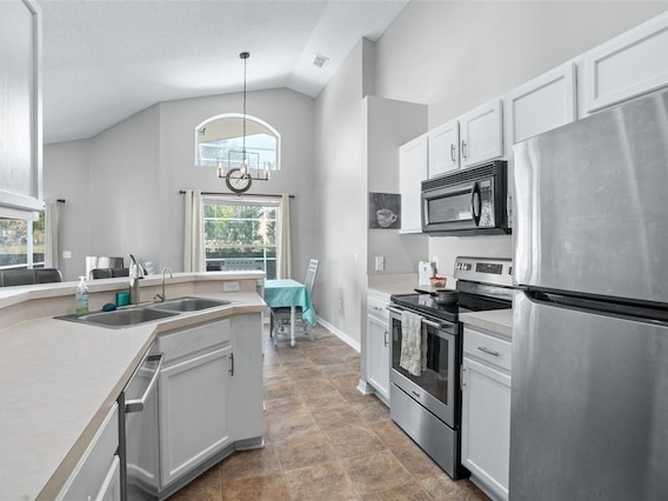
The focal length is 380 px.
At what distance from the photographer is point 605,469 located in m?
1.10

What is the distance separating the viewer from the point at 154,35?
4.01 metres

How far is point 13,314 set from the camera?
1783mm

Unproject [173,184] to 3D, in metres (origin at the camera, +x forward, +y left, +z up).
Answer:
(6.11, 2.51, 1.04)

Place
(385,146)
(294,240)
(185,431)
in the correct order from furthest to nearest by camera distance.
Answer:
(294,240) > (385,146) > (185,431)

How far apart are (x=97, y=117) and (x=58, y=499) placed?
6.75 m

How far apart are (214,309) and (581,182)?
1806 mm

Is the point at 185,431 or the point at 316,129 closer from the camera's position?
the point at 185,431

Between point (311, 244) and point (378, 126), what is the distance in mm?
3554

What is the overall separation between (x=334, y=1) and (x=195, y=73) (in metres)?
2.23

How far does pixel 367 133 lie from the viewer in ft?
10.8

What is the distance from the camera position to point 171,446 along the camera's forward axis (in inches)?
74.6

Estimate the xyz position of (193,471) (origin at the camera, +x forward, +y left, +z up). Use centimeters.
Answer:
(206, 74, -117)

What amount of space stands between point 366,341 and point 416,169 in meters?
1.49

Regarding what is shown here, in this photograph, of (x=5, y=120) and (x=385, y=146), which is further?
(x=385, y=146)

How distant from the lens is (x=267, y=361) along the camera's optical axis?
4195 millimetres

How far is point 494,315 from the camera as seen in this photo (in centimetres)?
190

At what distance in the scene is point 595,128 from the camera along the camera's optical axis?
113 cm

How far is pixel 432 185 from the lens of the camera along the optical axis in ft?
8.89

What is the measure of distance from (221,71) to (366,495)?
5310 mm

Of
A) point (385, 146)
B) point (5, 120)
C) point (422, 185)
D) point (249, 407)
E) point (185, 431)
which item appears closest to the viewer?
point (5, 120)

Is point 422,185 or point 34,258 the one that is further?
point 34,258

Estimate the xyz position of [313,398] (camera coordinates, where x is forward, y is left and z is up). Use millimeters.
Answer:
(3203, 168, -1228)
